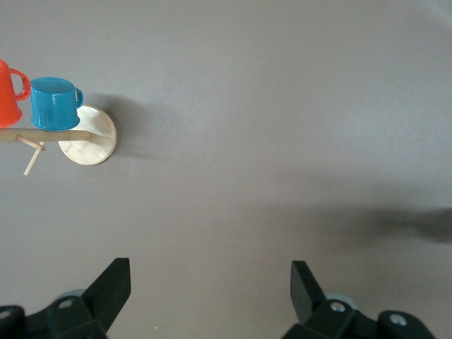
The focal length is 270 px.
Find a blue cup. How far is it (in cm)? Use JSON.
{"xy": [57, 99], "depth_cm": 44.6}
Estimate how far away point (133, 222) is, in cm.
62.9
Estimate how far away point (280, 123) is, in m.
0.589
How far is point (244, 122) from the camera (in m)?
0.592
